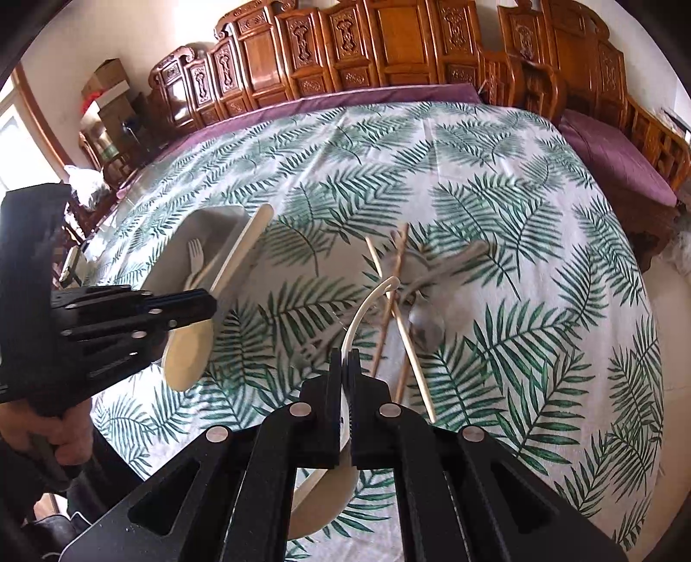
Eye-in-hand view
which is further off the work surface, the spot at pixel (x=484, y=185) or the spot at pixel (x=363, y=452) the spot at pixel (x=363, y=452)
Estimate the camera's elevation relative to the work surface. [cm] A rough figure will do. ~22 cm
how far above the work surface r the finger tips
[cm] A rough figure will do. ~9 cm
